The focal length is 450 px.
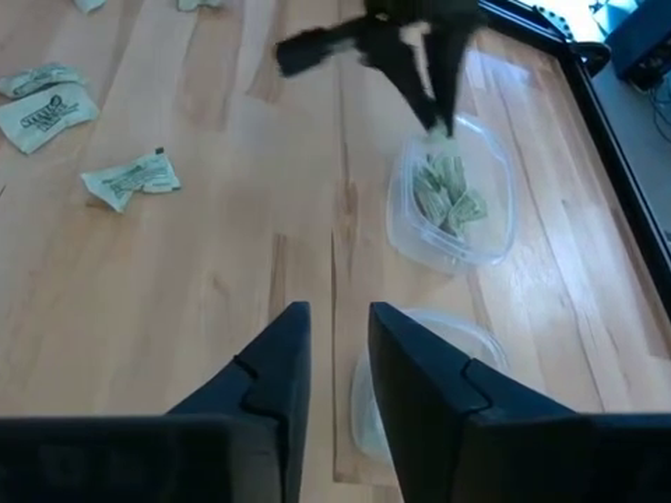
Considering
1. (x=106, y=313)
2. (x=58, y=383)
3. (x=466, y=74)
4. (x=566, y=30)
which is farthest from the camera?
(x=566, y=30)

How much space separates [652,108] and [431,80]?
3445 mm

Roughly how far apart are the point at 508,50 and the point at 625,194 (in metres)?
0.239

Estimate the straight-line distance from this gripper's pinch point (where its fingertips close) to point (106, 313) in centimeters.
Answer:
18.4

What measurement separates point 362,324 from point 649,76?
3618 millimetres

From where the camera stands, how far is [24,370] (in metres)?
0.211

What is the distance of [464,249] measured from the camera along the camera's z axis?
38.2 centimetres

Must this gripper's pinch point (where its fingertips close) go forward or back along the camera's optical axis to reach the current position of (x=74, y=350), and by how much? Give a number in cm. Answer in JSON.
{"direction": "forward", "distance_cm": 11.5}

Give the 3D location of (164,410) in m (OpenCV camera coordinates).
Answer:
(-0.089, 0.082, 0.230)

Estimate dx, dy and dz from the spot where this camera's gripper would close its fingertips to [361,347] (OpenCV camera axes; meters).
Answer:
(0.013, 0.045, 0.190)

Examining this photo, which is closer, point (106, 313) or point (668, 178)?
point (106, 313)

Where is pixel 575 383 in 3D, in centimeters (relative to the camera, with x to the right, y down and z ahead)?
(18.4, 10.2, 36.3)

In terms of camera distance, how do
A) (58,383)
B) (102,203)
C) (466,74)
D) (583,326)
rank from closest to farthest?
(58,383)
(102,203)
(583,326)
(466,74)

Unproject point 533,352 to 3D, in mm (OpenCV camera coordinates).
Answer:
(152, 78, 361)

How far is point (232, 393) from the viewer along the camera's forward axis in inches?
2.50

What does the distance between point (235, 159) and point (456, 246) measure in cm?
18.9

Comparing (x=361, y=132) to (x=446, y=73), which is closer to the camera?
(x=446, y=73)

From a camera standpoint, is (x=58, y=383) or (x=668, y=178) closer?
(x=58, y=383)

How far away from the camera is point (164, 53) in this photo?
0.353 m

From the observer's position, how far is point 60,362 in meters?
0.220

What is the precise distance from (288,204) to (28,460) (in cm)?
30.1

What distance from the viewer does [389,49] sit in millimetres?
276

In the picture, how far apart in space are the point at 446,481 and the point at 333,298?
24.3 centimetres

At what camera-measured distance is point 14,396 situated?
205 mm

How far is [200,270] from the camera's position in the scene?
27.7 centimetres

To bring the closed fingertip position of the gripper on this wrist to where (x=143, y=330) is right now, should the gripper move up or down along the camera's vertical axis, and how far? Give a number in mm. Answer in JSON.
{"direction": "down", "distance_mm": 26}

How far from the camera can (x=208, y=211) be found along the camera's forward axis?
0.300m
